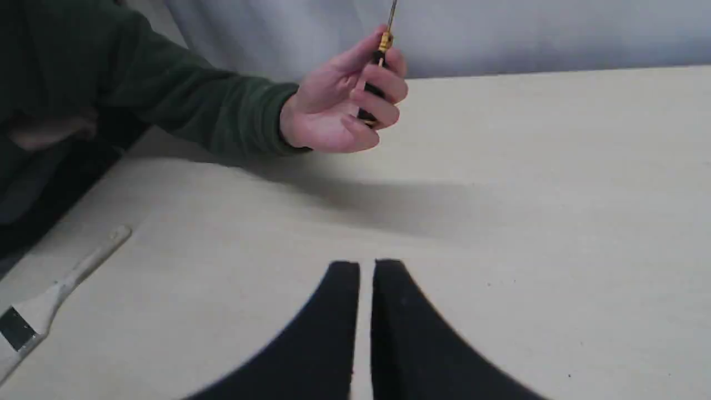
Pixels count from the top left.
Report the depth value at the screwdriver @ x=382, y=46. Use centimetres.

About 41.2 cm from the camera.

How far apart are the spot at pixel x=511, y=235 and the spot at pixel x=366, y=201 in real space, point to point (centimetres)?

Just about 17.4 cm.

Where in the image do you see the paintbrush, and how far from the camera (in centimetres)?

x=55, y=288, 64.0 cm

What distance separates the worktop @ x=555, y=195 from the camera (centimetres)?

Maybe 50.5 cm.

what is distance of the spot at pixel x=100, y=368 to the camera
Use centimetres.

53.4 cm.

